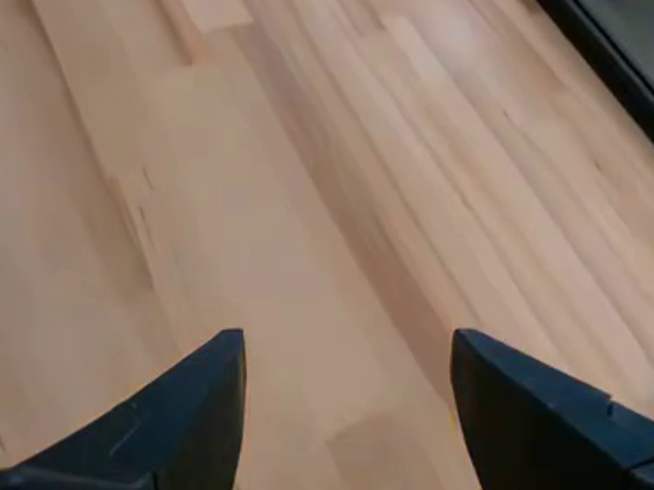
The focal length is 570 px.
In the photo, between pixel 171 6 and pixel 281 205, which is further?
pixel 171 6

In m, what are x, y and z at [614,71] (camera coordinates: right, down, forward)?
(0.228, -0.138, 0.464)

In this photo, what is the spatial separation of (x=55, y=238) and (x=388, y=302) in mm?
182

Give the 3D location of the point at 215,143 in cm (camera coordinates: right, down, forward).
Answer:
(-6.7, -6.1, 34.3)

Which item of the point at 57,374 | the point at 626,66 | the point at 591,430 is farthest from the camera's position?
the point at 626,66

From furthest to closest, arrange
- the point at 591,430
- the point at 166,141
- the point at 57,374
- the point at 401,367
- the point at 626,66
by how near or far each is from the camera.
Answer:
1. the point at 626,66
2. the point at 166,141
3. the point at 401,367
4. the point at 57,374
5. the point at 591,430

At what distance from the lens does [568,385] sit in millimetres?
83

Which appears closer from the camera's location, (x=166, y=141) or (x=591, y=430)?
(x=591, y=430)

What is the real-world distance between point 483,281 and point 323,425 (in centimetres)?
13.5

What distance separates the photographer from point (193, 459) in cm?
6.6

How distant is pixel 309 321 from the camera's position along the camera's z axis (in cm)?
30.5

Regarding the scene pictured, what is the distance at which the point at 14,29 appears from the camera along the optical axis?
1.126 feet

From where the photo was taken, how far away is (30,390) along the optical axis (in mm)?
253

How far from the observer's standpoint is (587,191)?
0.41 m

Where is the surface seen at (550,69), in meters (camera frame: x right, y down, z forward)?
(0.177, -0.139, 0.459)

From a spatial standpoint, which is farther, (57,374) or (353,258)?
(353,258)

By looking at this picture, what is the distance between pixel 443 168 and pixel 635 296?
0.15 metres

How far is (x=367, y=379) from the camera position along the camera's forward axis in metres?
0.30

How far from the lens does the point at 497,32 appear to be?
18.26 inches

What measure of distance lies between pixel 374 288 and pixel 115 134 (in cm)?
17.4

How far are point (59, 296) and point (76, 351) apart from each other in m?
0.03

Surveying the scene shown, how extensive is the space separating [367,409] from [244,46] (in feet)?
0.82

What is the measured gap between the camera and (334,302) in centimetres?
31.5
